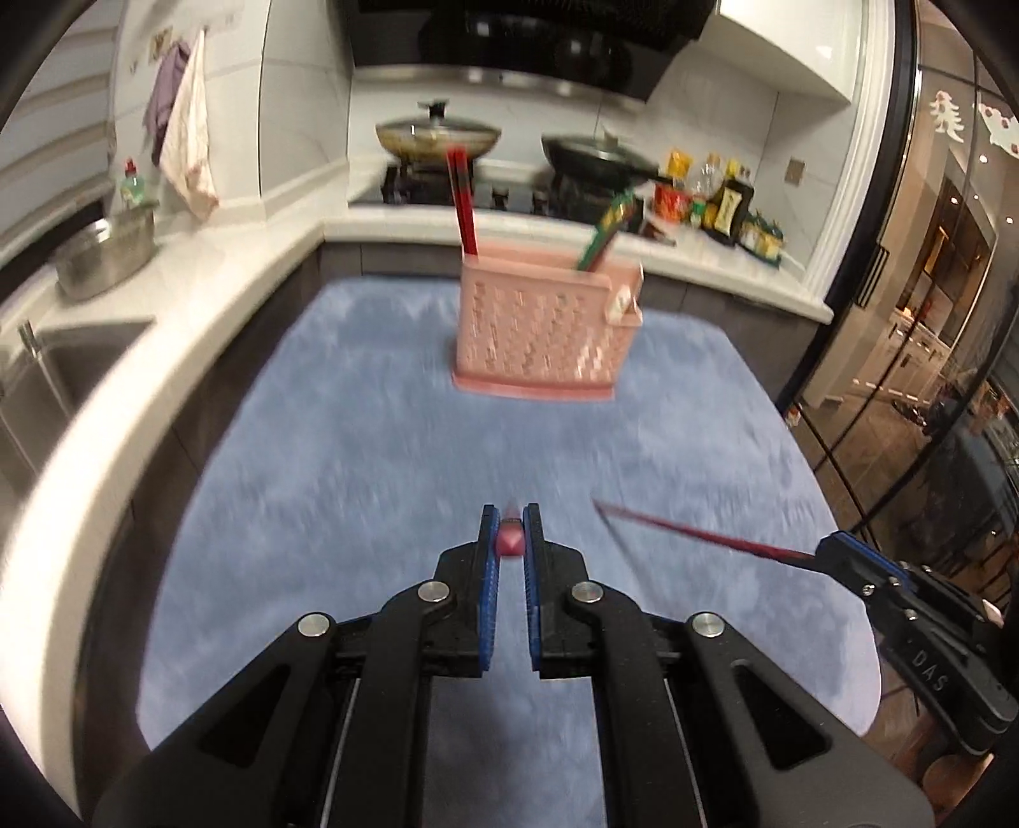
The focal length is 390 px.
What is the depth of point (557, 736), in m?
0.19
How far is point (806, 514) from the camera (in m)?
0.35
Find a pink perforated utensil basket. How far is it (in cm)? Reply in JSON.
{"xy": [546, 328], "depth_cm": 37.2}
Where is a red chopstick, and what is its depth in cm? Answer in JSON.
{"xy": [458, 157], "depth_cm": 25.7}
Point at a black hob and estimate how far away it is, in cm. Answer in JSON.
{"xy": [567, 199], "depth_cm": 90.8}
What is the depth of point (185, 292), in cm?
39.4
